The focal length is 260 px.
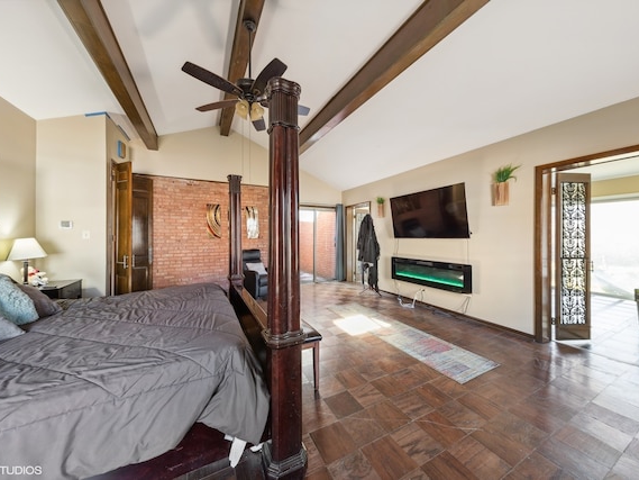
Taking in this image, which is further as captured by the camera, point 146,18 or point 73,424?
point 146,18

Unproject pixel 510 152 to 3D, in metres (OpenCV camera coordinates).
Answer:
(2.41, -1.11, 3.35)

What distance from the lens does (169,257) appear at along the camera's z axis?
4.80 meters

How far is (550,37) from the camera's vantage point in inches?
81.7

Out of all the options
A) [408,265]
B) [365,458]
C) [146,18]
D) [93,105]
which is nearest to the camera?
[365,458]

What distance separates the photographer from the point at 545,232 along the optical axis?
312 centimetres

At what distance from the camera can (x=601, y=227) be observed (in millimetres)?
5581

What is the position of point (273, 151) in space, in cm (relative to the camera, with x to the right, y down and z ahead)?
(-24, -45, 129)

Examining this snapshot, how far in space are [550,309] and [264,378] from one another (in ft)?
11.4

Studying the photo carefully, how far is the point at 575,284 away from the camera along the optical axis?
322 cm

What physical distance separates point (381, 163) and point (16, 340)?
194 inches

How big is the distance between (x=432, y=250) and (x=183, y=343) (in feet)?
13.4

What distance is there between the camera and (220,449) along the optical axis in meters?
1.37

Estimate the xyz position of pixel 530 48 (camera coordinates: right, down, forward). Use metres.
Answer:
(1.74, -1.58, 2.19)

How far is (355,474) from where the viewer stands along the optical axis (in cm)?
138

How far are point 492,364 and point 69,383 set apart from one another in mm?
3173

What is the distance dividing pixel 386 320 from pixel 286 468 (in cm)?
265

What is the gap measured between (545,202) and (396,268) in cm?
242

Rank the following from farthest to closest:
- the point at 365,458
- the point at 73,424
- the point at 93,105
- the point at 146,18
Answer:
the point at 93,105
the point at 146,18
the point at 365,458
the point at 73,424

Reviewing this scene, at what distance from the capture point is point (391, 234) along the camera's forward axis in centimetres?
528

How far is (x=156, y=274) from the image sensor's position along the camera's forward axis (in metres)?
4.71

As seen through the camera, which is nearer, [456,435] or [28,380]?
[28,380]

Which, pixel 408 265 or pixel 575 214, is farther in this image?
pixel 408 265
